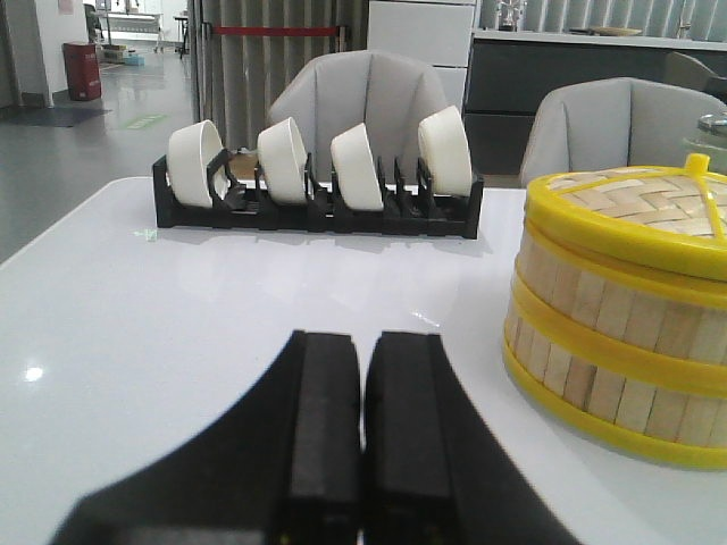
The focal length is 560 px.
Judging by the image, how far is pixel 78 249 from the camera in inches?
24.37

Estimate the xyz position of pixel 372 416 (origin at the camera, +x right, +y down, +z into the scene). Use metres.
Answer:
(0.001, 0.028, 0.091)

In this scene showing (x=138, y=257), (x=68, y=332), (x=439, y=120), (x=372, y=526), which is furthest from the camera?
(x=439, y=120)

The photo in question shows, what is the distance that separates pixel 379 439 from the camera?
0.08 meters

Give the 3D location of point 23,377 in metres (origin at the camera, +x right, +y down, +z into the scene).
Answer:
(-0.247, 0.094, 0.406)

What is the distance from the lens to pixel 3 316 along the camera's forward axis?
1.581ft

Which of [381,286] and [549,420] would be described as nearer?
[549,420]

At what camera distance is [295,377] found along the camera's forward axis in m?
0.10

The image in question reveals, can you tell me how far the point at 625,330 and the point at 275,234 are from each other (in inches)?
17.36

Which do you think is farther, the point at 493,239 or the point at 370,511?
the point at 493,239

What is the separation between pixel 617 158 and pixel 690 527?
2.783ft

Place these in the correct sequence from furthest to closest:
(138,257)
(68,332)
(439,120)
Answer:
(439,120), (138,257), (68,332)

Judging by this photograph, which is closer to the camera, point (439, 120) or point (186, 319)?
point (186, 319)

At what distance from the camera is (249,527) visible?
0.06 m

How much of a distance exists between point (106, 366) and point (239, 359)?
0.10m

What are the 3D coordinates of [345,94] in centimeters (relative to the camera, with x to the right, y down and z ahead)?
(-4.8, -39.5, 144.6)

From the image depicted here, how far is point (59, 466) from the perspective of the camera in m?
0.33

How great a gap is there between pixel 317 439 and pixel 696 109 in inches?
45.92

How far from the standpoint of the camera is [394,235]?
0.70m

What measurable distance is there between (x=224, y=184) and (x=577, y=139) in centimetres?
65.0

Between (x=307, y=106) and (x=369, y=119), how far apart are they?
6.61 inches

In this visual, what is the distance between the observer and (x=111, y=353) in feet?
1.44

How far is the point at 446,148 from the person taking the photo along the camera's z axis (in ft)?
2.25
